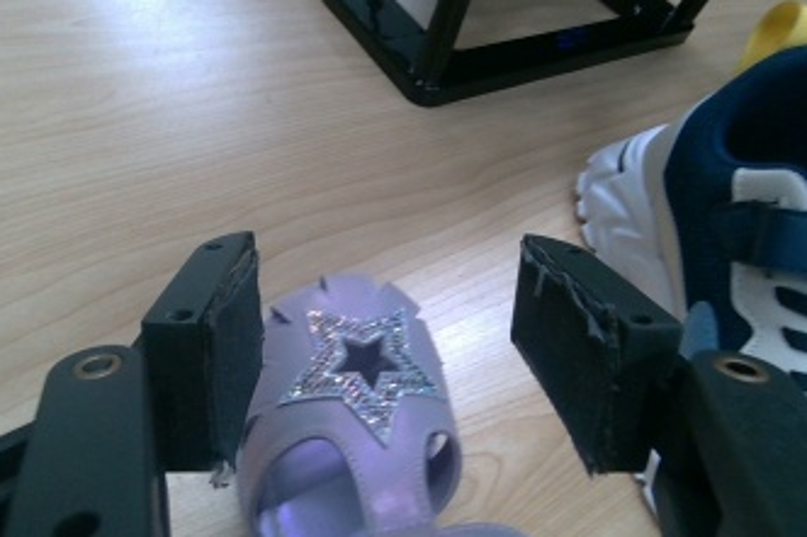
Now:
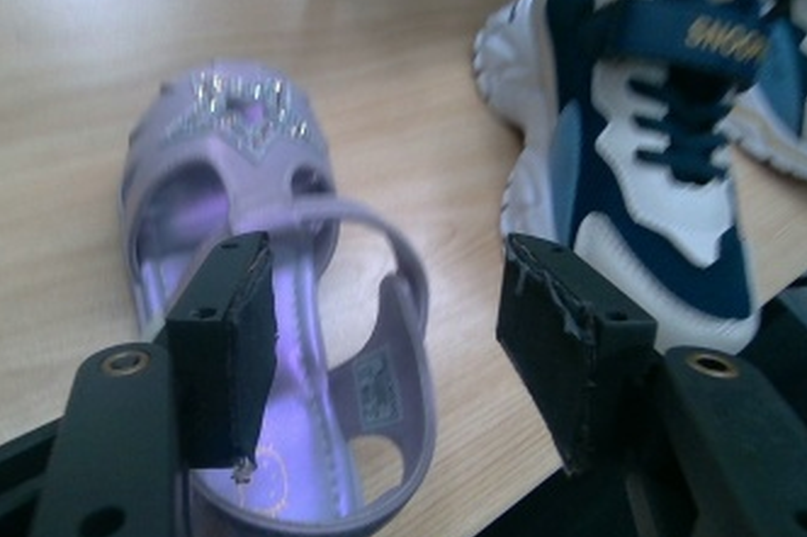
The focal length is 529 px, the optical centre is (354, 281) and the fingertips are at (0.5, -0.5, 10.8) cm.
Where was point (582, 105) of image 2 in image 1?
[717, 307]
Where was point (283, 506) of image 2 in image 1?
out of view
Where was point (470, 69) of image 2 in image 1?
[573, 212]
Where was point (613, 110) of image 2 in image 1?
[759, 320]
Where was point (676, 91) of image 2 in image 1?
out of view
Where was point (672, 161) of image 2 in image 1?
out of view
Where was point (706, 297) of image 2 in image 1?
out of view
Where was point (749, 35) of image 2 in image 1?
out of view
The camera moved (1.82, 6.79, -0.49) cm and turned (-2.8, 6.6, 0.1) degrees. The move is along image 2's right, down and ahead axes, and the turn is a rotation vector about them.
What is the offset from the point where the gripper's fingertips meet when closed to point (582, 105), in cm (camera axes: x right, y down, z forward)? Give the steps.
Same point in image 1: (717, 307)
Lens distortion: small
Without the rotation = (717, 307) rotated by (2.8, -6.6, -0.1) degrees = (633, 280)
Disparity in y = 280 - 105 = 175 px
Pixels from centre = 280 - 281 = -1 px
Depth = (focal length * move down - pixels from centre * move ahead) / disparity = (529 * 6.79 - (-1) * (-0.49)) / 175 = (3591.91 - 0.49) / 175 = 3591.42 / 175 = 20.5 cm
Right of the camera = (x - centre x) * depth / focal length = (582 - 354) * 20.5 / 529 = 8.8 cm
Down from the camera = (y - centre y) * depth / focal length = (105 - 281) * 20.5 / 529 = -6.8 cm
Offset = (right, down, depth) - fingertips = (8.8, -6.8, 20.5) - (0.5, -0.5, 10.8) = (8.3, -6.3, 9.7) cm
Between the fingers? no
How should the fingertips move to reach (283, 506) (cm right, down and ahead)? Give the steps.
Same point in image 1: out of view, so can't triangulate
Depth by eye ≈ 14.6 cm
Right of the camera = (x - centre x) * depth / focal length = (283 - 354) * 14.6 / 529 = -2.0 cm
Down from the camera = (y - centre y) * depth / focal length = (506 - 281) * 14.6 / 529 = 6.2 cm
Offset = (right, down, depth) - fingertips = (-2.0, 6.2, 14.6) - (0.5, -0.5, 10.8) = (-2.5, 6.7, 3.8) cm
Between the fingers? no
